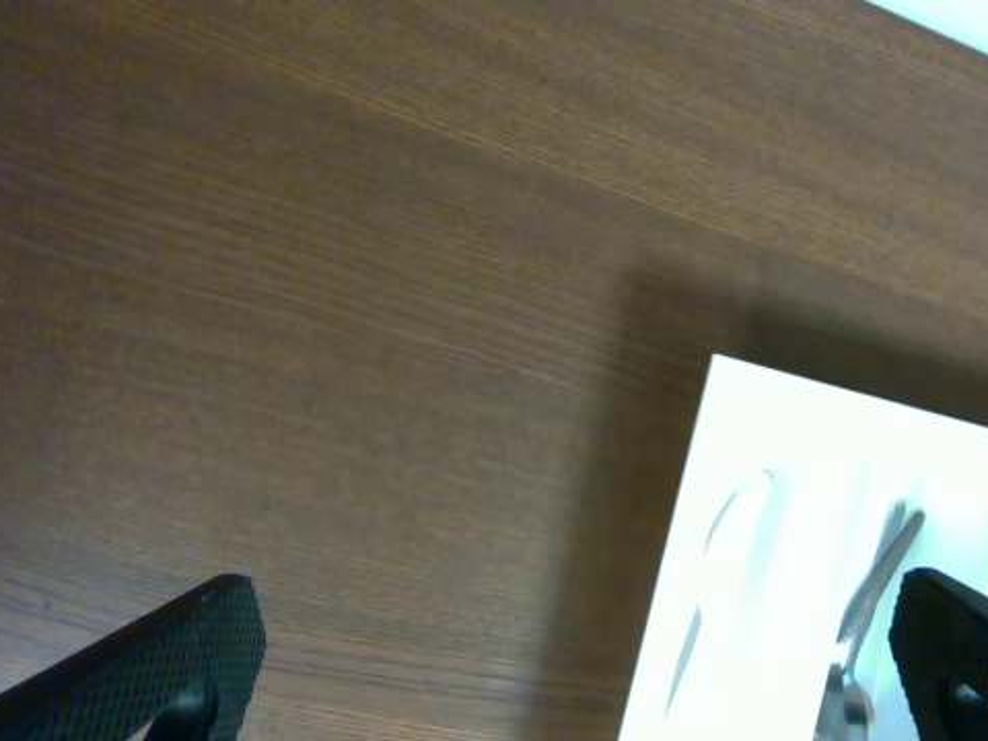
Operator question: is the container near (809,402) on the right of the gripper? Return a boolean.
True
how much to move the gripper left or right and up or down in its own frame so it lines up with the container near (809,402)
Right 10.6 cm and down 7.8 cm.
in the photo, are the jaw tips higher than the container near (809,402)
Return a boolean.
False.
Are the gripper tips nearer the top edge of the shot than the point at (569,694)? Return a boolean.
True.
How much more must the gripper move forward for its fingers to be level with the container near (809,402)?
Approximately 20.4 cm.
